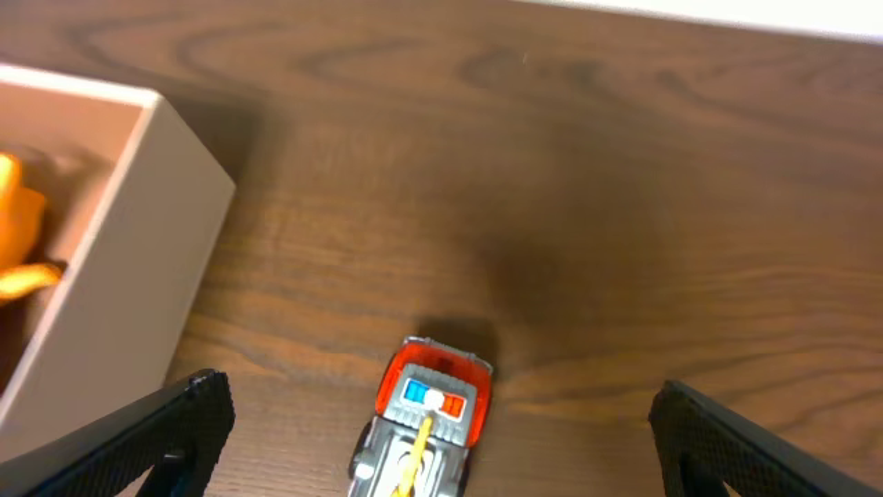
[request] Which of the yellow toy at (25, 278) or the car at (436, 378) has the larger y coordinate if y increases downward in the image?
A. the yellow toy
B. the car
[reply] B.
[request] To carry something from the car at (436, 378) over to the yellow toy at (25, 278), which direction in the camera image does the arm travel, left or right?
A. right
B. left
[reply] B.
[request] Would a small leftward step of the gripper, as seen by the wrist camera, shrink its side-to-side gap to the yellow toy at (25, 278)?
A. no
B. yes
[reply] B.
